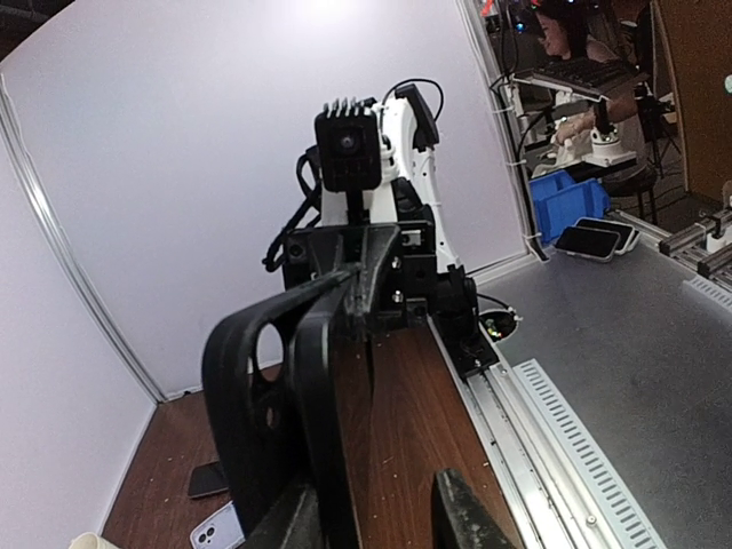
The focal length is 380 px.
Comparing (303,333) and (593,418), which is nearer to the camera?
(303,333)

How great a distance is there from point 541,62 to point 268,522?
2.479 ft

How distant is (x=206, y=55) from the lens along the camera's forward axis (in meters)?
0.607

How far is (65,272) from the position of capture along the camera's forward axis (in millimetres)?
714

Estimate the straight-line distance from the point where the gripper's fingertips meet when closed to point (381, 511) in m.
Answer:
0.402

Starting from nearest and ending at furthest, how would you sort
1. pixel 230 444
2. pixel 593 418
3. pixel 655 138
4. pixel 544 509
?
1. pixel 230 444
2. pixel 544 509
3. pixel 593 418
4. pixel 655 138

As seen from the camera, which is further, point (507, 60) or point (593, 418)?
point (507, 60)

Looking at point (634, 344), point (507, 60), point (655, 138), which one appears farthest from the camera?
point (655, 138)

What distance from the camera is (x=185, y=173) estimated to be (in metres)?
0.697

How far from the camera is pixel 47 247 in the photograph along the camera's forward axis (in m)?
0.671

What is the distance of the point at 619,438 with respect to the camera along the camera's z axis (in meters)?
0.377

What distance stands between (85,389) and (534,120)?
111.9 centimetres

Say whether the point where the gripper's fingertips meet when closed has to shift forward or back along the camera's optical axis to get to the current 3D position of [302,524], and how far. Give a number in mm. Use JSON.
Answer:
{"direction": "back", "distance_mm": 24}

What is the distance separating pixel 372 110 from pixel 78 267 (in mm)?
897

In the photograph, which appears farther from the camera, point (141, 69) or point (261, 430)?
point (141, 69)

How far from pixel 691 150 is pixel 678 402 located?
2.842 meters

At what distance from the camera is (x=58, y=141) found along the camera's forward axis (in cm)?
62.0

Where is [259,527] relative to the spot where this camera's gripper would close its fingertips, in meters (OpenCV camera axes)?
(-0.024, -0.005, -0.030)

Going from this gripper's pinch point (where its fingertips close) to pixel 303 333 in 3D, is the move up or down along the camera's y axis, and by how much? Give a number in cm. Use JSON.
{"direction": "up", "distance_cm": 4.3}

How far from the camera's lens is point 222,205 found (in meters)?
0.734

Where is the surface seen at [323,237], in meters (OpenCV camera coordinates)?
(-0.031, -0.029, 0.225)

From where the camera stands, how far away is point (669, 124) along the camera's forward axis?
2.867m

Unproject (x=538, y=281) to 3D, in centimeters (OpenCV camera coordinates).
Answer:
(32.6, -1.0, 73.2)

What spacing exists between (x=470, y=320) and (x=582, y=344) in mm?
192

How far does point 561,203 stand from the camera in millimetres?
818

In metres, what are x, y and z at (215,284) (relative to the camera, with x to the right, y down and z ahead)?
(-0.355, -0.006, 0.802)

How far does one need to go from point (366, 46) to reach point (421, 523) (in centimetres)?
77.8
